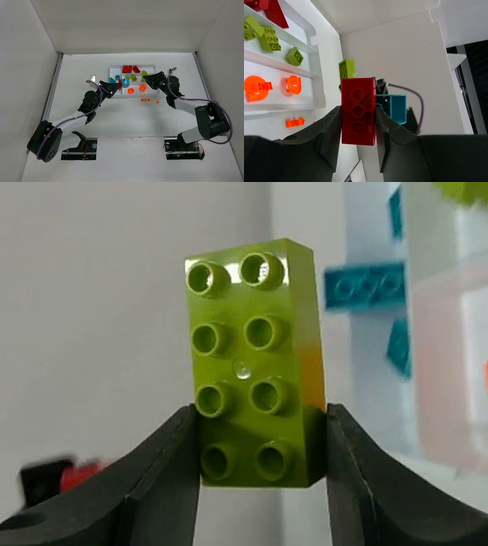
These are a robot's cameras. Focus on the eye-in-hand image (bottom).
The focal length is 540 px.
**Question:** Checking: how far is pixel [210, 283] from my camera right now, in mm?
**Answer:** 136mm from the camera.

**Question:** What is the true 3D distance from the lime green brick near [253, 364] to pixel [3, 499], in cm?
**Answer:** The distance is about 76.2cm.

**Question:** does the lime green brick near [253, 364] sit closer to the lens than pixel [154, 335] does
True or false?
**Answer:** true

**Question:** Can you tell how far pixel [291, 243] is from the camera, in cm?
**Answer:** Depth: 13.4cm.

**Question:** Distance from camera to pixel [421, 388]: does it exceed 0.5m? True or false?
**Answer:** false

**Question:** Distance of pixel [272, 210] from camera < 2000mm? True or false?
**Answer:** true

